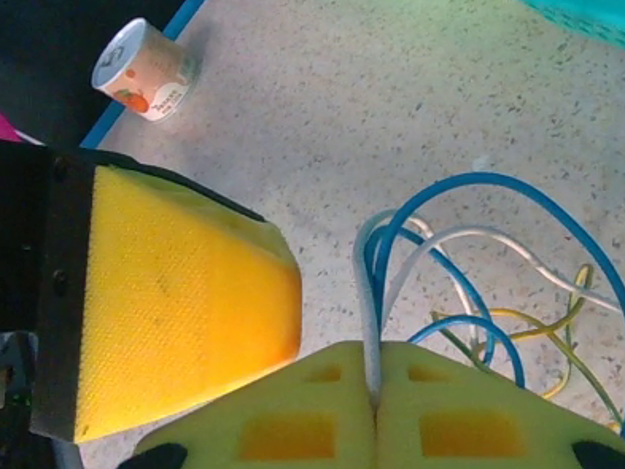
Does the paper cup come after or before the image centre in a left-to-right scan?

Before

Suppose the image is cut down the middle and the two halves trade places. Would the paper cup then sit in the left-hand half?

No

